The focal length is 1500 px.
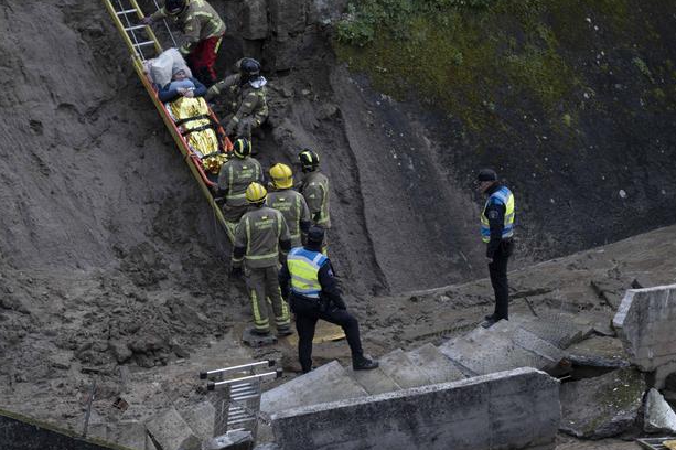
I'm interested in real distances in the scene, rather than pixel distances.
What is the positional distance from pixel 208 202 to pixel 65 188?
1418 mm

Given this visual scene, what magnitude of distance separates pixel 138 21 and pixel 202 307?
3.83 meters

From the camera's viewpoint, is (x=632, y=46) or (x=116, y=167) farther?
(x=632, y=46)

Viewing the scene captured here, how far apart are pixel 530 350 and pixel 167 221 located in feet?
13.6

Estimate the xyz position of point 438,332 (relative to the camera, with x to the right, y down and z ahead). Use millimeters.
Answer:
(971, 1040, 14442)

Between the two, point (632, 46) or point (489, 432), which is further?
point (632, 46)

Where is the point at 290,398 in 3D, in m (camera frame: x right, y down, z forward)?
(-0.38, 1.40, 12.14)

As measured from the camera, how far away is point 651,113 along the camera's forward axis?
18285 millimetres

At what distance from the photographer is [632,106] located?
1817 cm

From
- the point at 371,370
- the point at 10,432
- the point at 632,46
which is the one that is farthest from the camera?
the point at 632,46

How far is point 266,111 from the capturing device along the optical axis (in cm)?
1565

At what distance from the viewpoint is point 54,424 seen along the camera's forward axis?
11980 mm

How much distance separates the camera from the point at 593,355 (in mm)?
13176

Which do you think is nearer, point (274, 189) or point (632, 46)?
point (274, 189)

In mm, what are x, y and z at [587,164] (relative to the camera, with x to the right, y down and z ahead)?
(2905, -701, 17303)

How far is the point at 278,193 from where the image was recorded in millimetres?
14221

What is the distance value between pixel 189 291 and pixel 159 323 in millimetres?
827

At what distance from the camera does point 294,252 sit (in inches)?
505

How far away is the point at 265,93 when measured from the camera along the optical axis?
629 inches

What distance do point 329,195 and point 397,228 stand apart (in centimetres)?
85

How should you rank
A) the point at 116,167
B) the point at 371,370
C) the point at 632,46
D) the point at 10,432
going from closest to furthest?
1. the point at 10,432
2. the point at 371,370
3. the point at 116,167
4. the point at 632,46

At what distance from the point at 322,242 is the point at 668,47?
7.96 metres

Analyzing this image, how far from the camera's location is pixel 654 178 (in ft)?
58.5
